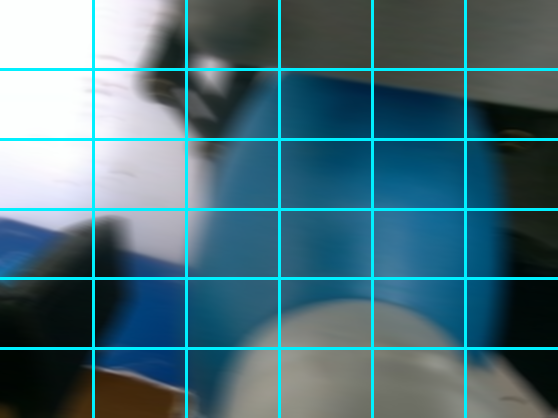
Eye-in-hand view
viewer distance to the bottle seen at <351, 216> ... 57 mm
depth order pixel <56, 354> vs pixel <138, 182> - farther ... pixel <138, 182>
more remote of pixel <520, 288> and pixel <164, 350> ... pixel <164, 350>
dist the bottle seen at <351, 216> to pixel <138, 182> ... 336 mm
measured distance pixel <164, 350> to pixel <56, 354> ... 202 mm
